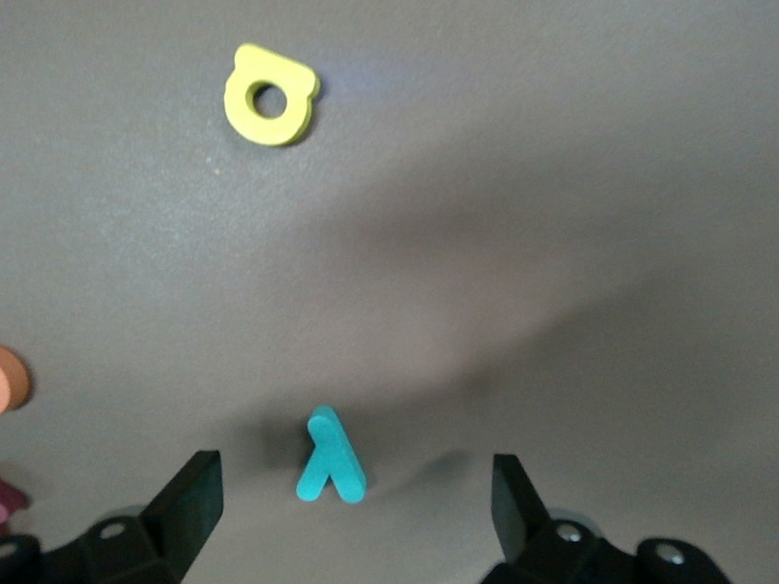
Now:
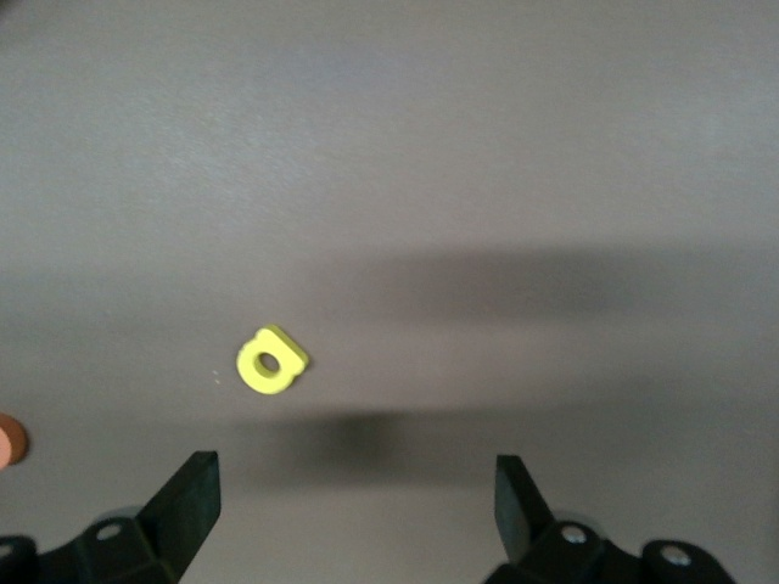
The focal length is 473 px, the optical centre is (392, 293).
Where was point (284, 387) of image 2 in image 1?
[298, 127]
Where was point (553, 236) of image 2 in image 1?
out of view
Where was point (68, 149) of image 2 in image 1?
out of view
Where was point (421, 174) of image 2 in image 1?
out of view
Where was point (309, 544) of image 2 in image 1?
[429, 348]
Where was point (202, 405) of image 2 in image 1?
[214, 216]
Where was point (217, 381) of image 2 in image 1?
[217, 173]
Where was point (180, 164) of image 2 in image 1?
out of view
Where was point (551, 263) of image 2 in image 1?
out of view
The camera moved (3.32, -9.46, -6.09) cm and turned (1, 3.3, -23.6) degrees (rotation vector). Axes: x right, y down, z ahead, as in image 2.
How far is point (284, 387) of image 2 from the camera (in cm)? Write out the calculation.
In image 1: (298, 127)
Lens distortion: small
Corrected for the turn = (298, 127) rotated by (-1, -3.3, 23.6) degrees = (344, 105)
Disparity in y = 105 − 387 = -282 px
Pixels from centre = 105 − 293 = -188 px
Depth = (focal length × move down − pixels from centre × move ahead) ÷ disparity = (473 × (-9.46) − (-188) × (-6.09)) ÷ (-282) = (-4474.58 − 1144.92) ÷ (-282) = -5619.5 ÷ (-282) = 19.9 cm
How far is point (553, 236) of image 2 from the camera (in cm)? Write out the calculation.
In image 1: out of view, so can't triangulate
Depth by eye ≈ 19.1 cm
